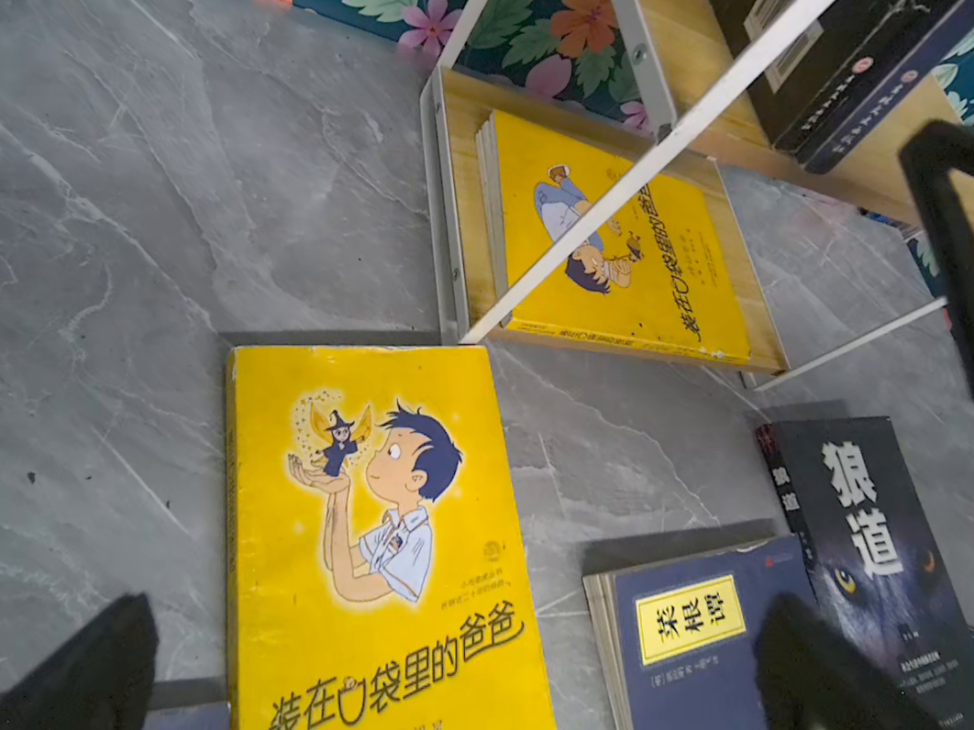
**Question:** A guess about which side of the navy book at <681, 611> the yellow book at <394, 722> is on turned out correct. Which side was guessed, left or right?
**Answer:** left

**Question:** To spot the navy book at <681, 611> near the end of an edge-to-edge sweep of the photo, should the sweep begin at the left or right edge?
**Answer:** left

